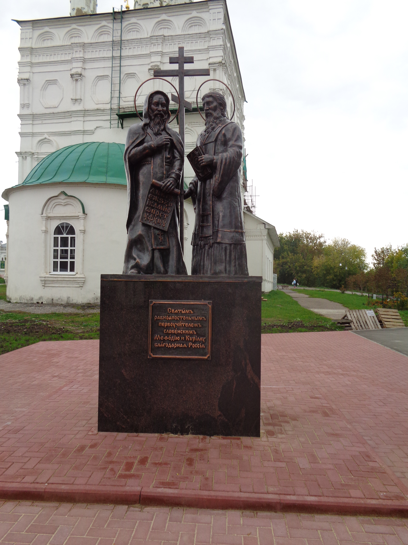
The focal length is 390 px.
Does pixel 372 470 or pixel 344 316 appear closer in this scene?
pixel 372 470

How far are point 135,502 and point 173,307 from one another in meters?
1.75

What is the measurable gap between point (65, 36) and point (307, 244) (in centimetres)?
5678

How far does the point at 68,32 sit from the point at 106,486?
29.9 meters

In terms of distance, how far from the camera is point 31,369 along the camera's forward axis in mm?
6797

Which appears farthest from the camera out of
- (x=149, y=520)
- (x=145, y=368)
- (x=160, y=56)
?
(x=160, y=56)

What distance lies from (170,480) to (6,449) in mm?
1652

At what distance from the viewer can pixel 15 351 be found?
8.34 metres

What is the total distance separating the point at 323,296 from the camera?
109ft

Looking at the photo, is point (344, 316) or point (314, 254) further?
point (314, 254)

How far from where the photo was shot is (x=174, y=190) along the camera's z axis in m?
4.45

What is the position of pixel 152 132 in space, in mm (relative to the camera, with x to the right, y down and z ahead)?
(-597, -1630, 4574)

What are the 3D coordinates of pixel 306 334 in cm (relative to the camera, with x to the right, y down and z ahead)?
(295, 179, 1131)

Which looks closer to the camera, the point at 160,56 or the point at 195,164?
the point at 195,164

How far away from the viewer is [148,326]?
158 inches

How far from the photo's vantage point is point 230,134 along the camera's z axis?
15.0 feet

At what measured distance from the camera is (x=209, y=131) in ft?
15.4

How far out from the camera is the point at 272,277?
3544 cm

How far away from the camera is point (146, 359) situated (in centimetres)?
401

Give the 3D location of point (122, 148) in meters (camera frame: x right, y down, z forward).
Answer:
(-4.06, -6.15, 19.61)

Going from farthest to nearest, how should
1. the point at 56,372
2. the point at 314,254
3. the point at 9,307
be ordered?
the point at 314,254
the point at 9,307
the point at 56,372

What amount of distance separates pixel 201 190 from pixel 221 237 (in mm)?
658

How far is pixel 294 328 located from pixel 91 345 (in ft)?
21.3
